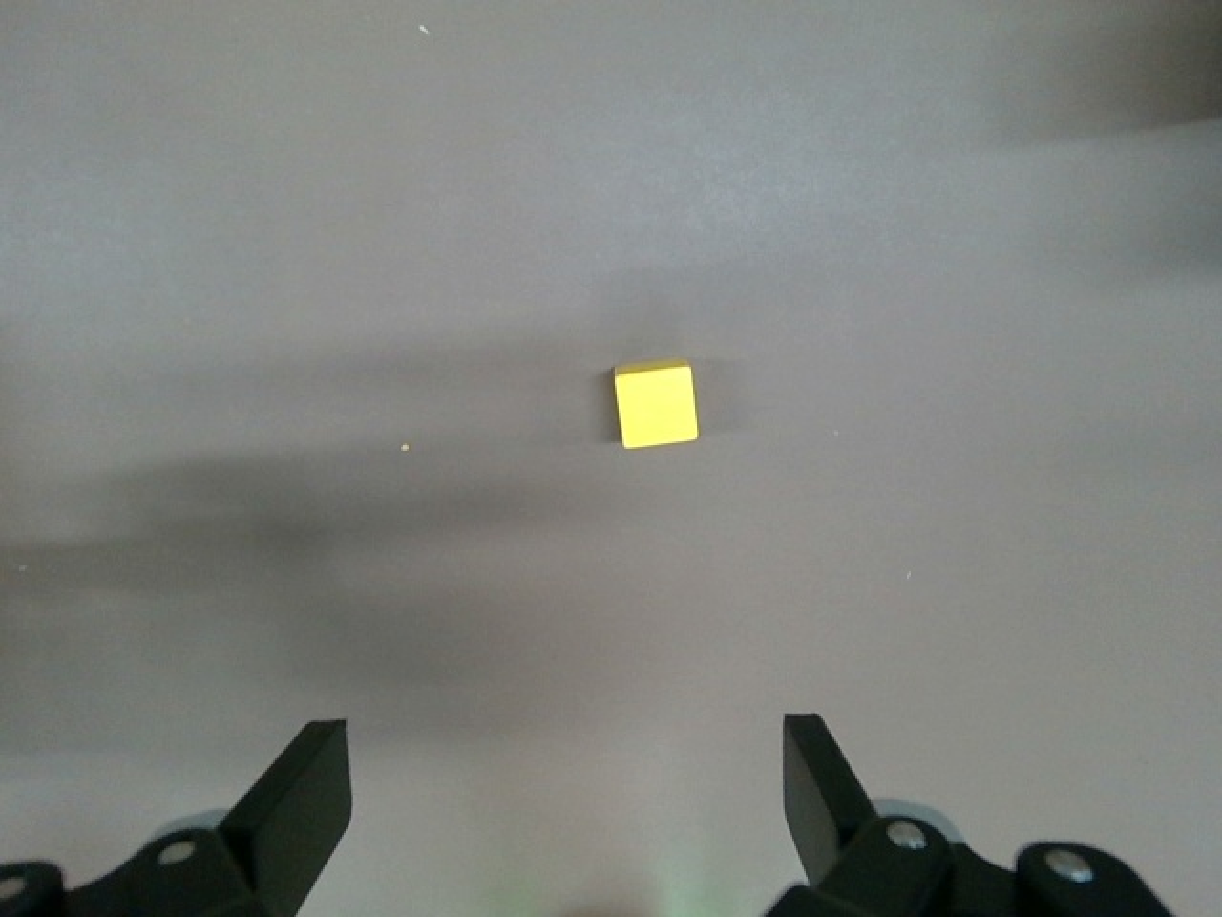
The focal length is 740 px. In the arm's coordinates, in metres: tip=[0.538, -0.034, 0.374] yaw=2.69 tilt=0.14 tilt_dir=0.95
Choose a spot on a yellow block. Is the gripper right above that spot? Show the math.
Yellow block: pixel (655, 392)
Where the gripper would land: (606, 411)
Error right in the image ≈ 0.033 m
Error up in the image ≈ 0.021 m
Image right, in the arm's axes = (cos(yaw), sin(yaw)) = (cos(2.69), sin(2.69)) = (-0.900, 0.436)
Image up, in the arm's axes = (-sin(yaw), cos(yaw)) = (-0.436, -0.900)
Move = error right × image right + error up × image up = 0.033 × (-0.900, 0.436) + 0.021 × (-0.436, -0.900) = (-0.039, -0.005) m
New position = tip + move = (0.538, -0.034) + (-0.039, -0.005) = (0.499, -0.039) m
Distance to move = √((-0.039)² + (-0.005)²) = 0.039 m
Lined up (within 0.02 m)? 0.039 ≥ 0.02, so no
